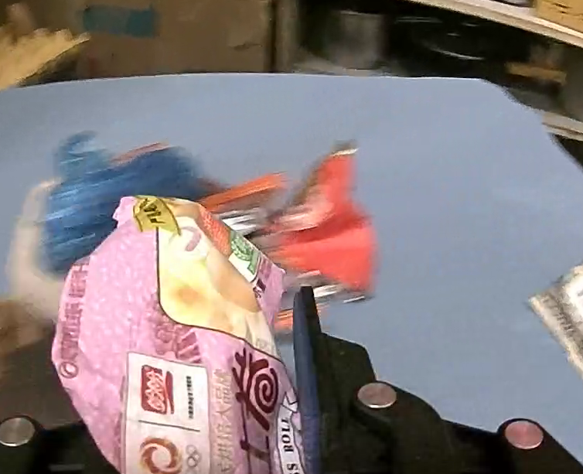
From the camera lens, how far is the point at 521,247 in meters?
0.338

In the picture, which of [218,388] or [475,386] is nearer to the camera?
[218,388]

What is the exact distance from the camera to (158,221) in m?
0.093

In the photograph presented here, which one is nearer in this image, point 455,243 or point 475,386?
point 475,386

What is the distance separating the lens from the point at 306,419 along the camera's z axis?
0.085m

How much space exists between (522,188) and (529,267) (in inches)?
4.07

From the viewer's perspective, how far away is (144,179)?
243mm

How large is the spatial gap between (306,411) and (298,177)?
30.2cm

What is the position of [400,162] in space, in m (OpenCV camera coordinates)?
(0.096, -0.063, 0.406)

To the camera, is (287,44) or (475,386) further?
(287,44)

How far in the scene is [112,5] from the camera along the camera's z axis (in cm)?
71.0

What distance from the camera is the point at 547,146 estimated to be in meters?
0.461

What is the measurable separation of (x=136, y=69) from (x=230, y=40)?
19.2cm

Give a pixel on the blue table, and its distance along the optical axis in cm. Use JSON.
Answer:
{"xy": [462, 189], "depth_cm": 38.7}

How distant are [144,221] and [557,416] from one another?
0.836 feet

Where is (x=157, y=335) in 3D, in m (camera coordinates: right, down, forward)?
(-0.022, 0.017, 0.077)

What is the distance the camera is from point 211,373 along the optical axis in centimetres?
7.9

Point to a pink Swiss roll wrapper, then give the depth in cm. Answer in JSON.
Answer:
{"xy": [191, 373], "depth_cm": 7.6}

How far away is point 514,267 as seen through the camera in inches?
12.64
